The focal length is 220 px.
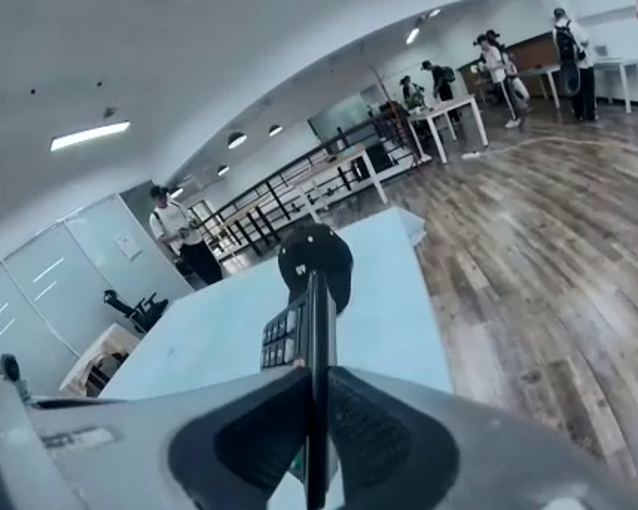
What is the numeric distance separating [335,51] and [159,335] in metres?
3.822

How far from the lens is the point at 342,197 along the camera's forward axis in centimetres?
360.5

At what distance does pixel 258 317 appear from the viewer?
0.524 metres

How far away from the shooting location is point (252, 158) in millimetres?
5342

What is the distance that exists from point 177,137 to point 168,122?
0.324m

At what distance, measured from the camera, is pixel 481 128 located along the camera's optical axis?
248.0cm

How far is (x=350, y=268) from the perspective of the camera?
46.1 centimetres

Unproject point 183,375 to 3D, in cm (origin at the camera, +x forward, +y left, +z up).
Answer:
(46.7, 33.6, -29.9)

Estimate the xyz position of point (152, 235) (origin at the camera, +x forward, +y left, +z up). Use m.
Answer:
(3.415, 2.943, 0.342)

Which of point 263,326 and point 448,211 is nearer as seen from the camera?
point 263,326

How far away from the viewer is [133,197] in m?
3.266

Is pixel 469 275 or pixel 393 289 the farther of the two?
pixel 469 275

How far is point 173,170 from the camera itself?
3.695 metres

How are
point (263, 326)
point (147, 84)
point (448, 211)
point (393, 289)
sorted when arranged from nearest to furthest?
point (393, 289) < point (263, 326) < point (448, 211) < point (147, 84)

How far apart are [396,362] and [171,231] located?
2.675m

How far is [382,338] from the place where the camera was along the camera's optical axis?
0.298m

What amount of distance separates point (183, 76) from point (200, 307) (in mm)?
4106

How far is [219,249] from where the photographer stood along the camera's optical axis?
4.774 meters

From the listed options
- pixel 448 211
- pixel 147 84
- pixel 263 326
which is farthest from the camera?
pixel 147 84

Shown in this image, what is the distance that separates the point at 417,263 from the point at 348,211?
273.8cm

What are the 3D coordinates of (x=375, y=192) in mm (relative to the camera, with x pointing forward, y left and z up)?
(3147, -827, 916)

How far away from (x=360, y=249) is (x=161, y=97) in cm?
462.5
